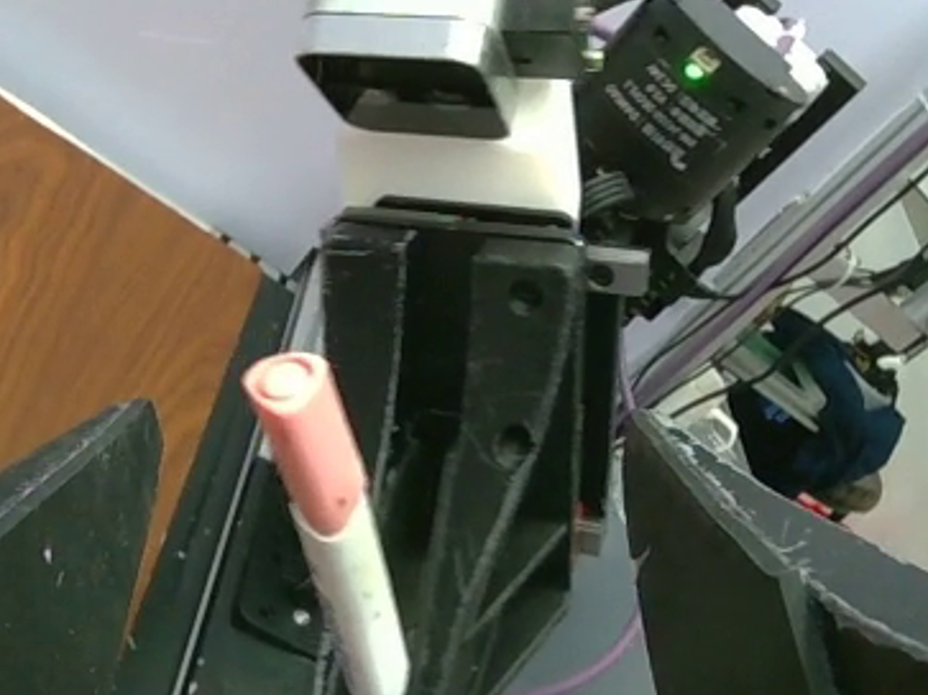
Prompt: How far is the pink cap from my fingertips, in cm? Return JSON.
Response: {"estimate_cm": 1.5}

